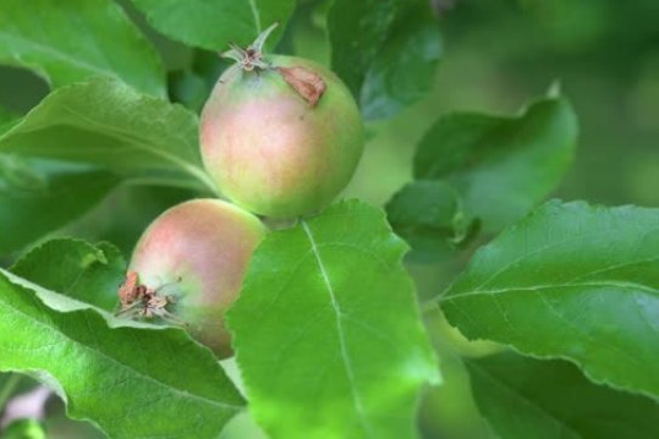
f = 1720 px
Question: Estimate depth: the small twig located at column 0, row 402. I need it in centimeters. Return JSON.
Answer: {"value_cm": 36.8}

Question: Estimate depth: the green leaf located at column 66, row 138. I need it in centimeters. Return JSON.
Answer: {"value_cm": 33.3}

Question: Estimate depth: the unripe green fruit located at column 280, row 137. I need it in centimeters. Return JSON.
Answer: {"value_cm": 29.8}

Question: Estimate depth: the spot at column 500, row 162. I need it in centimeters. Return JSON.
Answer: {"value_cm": 38.7}

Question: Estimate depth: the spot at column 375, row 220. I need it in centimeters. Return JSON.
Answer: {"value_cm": 29.1}

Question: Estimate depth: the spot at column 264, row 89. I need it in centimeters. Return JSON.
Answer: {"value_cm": 30.0}

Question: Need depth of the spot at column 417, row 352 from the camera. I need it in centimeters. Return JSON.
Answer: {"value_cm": 26.5}

